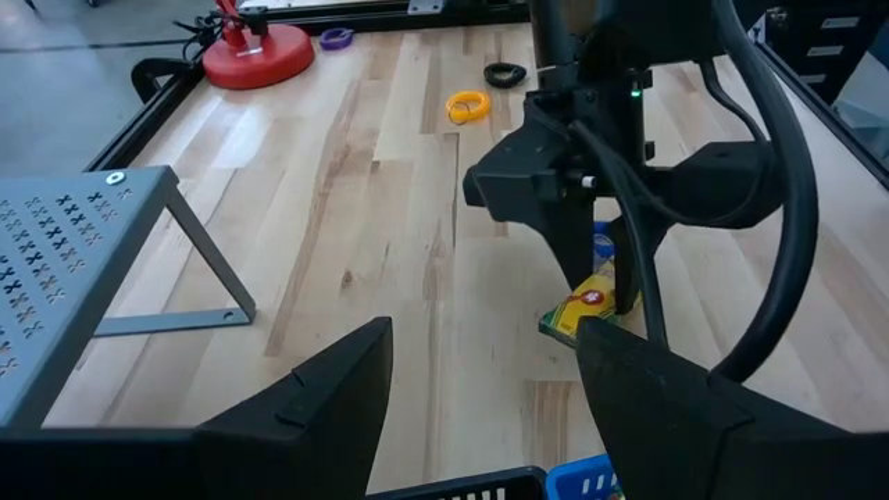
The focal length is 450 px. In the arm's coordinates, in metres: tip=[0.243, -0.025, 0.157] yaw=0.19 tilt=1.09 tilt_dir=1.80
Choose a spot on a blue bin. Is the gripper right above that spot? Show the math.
Blue bin: pixel (578, 479)
Going straight down, the gripper lands at: (492, 483)
Offset right in the image ≈ 0.036 m
Offset up in the image ≈ -0.001 m
Image right, in the arm's axes = (cos(yaw), sin(yaw)) = (cos(0.19), sin(0.19)) = (0.982, 0.189)
Image up, in the arm's axes = (-sin(yaw), cos(yaw)) = (-0.189, 0.982)
Move = offset right × image right + offset up × image up = 0.036 × (0.982, 0.189) + (-0.001) × (-0.189, 0.982) = (0.036, 0.006) m
Target = tip + move = (0.243, -0.025) + (0.036, 0.006) = (0.279, -0.019) m
Distance to move = √(0.036² + 0.006²) = 0.036 m
Lined up (within 0.02 m)? 0.036 ≥ 0.02, so no
